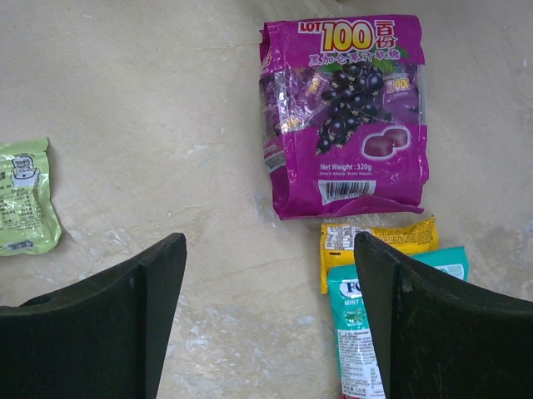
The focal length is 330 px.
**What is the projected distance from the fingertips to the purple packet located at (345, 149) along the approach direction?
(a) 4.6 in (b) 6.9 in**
(a)

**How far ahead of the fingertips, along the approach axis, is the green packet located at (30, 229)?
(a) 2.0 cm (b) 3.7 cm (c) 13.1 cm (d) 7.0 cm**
(d)

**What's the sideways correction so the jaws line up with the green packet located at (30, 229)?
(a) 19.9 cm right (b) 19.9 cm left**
(b)

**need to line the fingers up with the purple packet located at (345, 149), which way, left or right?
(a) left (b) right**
(b)

